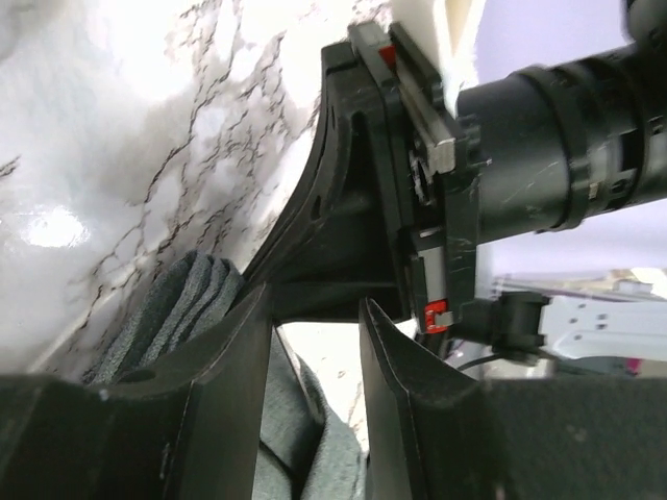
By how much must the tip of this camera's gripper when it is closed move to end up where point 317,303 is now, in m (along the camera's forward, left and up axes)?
(0.028, 0.002, -0.002)

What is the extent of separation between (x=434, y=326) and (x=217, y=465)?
104 millimetres

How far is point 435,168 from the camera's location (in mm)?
99

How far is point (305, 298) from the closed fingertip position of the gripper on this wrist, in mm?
26

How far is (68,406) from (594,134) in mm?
143

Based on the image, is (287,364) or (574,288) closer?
(287,364)

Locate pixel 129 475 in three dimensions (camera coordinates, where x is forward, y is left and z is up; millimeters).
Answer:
(50, 26, -27)

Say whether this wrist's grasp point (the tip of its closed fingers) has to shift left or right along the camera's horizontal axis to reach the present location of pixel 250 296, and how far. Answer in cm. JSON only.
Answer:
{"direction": "left", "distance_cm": 2.3}

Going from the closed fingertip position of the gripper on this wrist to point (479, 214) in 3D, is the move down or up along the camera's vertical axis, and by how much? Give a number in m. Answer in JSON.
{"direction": "up", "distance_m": 0.032}

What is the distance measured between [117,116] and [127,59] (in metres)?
0.022

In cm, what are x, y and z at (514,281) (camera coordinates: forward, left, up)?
(87.4, -38.2, -5.7)

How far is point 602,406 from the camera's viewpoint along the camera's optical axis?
33mm

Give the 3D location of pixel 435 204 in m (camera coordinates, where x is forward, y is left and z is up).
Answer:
(0.128, -0.031, 0.016)

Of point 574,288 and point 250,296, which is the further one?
point 574,288

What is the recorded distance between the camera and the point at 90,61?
0.458 ft

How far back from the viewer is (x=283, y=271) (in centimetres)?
16.3

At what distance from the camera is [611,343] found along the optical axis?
0.411 meters

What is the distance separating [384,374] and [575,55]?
0.620 m

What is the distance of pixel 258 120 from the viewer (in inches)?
8.47

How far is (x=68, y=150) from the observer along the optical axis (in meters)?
0.137

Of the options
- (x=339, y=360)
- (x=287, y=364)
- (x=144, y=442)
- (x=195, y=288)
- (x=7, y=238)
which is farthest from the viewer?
(x=339, y=360)

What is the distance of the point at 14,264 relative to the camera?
12.8cm

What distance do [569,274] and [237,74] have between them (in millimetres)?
815

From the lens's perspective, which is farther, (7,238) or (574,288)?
(574,288)

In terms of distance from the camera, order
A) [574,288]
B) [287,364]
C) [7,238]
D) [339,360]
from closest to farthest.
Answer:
[7,238] → [287,364] → [339,360] → [574,288]

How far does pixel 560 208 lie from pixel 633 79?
43 mm

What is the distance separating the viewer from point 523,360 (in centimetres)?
48.6
